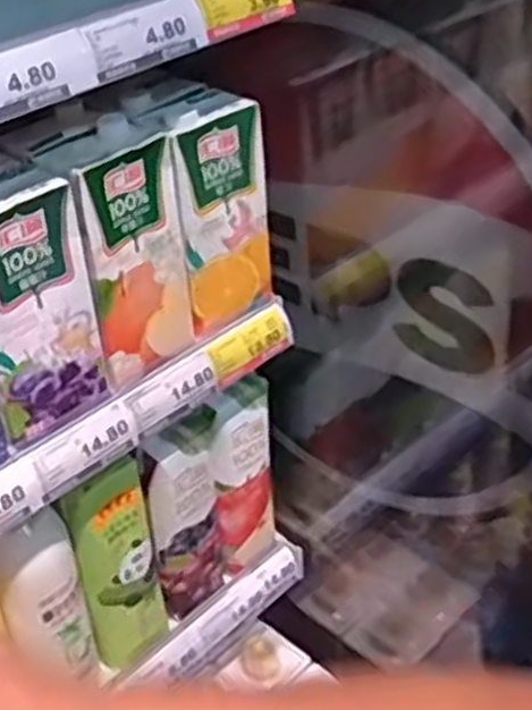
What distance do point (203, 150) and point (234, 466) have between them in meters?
0.33

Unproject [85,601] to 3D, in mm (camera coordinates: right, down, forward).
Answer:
(-167, 221, 817)

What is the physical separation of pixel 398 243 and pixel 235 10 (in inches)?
9.17

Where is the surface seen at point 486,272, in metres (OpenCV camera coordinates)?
(0.163, -0.065, 0.696)

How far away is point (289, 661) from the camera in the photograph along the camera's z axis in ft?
3.38

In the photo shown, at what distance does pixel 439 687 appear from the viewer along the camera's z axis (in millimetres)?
469

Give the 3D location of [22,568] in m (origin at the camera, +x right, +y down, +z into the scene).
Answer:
(-0.205, 0.176, 0.739)

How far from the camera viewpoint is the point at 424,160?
3.016 ft

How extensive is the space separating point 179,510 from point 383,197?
0.34 m

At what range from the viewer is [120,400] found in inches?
27.88

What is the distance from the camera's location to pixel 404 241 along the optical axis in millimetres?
734

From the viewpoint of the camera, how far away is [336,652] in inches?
40.87

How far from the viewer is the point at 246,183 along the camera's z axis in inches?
28.71

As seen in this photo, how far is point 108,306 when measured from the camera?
26.45 inches

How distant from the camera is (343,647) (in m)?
1.04
